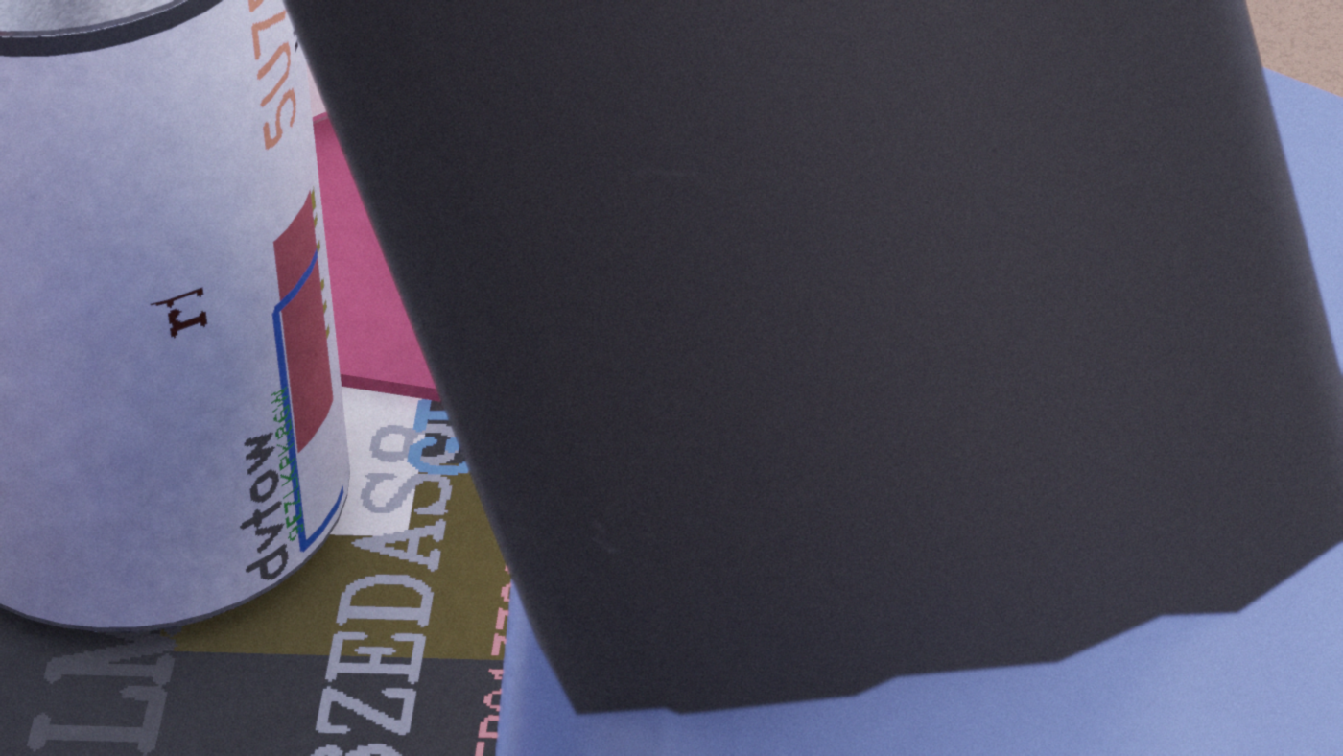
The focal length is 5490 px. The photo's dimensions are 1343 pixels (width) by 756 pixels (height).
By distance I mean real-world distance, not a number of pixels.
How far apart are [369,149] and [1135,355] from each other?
0.066 m

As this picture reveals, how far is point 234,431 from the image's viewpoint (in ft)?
2.683

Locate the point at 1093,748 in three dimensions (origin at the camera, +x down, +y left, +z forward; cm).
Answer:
(3.1, -3.5, 46.2)

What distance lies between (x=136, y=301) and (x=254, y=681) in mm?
69

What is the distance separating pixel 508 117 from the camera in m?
0.436

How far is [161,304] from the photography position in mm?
796

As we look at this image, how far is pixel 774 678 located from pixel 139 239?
32.9cm

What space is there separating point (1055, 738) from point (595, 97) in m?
0.073

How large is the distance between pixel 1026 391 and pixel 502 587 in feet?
1.299

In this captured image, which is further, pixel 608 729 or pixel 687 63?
pixel 608 729

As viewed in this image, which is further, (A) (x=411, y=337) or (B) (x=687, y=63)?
(A) (x=411, y=337)

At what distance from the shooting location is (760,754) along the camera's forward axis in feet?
1.546

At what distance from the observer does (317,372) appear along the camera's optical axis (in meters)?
0.831

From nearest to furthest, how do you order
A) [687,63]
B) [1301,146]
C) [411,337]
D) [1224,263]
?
[687,63], [1224,263], [1301,146], [411,337]

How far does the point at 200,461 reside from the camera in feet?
2.682

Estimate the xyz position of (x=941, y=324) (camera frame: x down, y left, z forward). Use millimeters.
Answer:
(-4, -22, 446)

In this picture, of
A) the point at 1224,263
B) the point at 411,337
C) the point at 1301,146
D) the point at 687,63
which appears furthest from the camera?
the point at 411,337

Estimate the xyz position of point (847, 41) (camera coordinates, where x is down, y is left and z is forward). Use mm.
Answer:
(-26, -14, 428)

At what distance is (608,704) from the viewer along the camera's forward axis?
1.610 ft

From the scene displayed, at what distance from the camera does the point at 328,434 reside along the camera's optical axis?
840 millimetres

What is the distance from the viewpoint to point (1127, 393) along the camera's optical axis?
0.460 m

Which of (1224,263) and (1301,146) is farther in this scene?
(1301,146)
